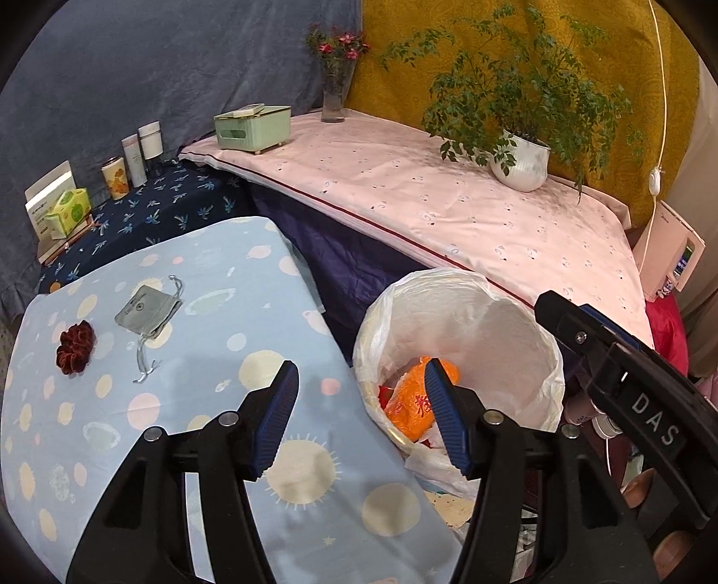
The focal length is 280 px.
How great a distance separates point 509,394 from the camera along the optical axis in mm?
341

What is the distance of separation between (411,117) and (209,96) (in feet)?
2.583

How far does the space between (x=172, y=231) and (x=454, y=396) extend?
77.8 centimetres

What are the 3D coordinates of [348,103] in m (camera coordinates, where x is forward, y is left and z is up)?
(1.030, 0.053, 0.843)

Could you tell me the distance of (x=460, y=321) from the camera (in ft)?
1.273

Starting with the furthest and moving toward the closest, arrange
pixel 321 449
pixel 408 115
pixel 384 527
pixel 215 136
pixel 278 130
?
pixel 408 115 → pixel 215 136 → pixel 278 130 → pixel 321 449 → pixel 384 527

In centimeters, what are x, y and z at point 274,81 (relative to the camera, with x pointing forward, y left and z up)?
(84.2, 34.4, 84.8)

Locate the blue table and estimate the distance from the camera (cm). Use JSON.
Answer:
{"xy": [189, 404], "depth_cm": 22.3}

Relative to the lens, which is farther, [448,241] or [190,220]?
[190,220]

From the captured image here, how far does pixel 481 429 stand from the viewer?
7.1 centimetres

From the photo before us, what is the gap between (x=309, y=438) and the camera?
218 mm

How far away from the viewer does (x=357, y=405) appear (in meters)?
0.243

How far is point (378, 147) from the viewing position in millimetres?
694

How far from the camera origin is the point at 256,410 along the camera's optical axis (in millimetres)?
81

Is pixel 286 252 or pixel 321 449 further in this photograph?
pixel 286 252

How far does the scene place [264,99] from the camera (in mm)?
876

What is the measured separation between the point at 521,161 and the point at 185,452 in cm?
72.3

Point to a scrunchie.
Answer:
(74, 348)

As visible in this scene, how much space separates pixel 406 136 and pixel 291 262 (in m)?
0.707
